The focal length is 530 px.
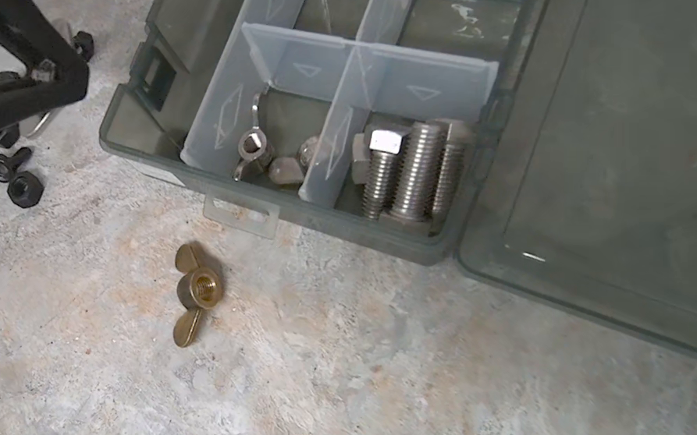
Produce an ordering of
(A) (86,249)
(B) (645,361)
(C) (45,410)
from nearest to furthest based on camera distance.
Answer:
(B) (645,361)
(C) (45,410)
(A) (86,249)

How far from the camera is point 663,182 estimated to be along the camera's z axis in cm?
28.0

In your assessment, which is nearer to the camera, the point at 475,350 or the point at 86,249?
the point at 475,350

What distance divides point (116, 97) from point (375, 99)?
14.4 cm

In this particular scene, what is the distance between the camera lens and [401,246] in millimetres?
249

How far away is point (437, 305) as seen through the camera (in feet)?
0.907

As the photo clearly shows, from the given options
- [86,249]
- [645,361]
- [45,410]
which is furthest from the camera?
[86,249]

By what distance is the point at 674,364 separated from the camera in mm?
256

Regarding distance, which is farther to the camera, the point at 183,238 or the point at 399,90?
the point at 183,238

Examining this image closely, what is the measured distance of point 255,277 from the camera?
0.969 feet

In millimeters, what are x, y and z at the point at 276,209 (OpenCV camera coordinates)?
(-37, -2, 260)

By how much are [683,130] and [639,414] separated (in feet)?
0.407

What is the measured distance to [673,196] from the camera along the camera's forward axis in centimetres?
27.7

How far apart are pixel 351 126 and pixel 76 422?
0.228 meters

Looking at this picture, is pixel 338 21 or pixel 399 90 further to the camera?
pixel 338 21

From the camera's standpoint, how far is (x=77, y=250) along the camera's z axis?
0.320 m

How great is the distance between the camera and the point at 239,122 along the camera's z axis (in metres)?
0.301

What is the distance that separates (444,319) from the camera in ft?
0.899

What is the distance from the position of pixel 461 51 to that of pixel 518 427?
185mm

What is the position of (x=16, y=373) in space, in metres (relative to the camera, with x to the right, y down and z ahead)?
(-0.216, 0.094, 0.298)

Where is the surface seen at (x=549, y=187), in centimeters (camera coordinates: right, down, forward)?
(9.3, -1.0, 28.7)

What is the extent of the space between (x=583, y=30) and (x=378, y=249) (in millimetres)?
145

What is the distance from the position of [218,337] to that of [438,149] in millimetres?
148
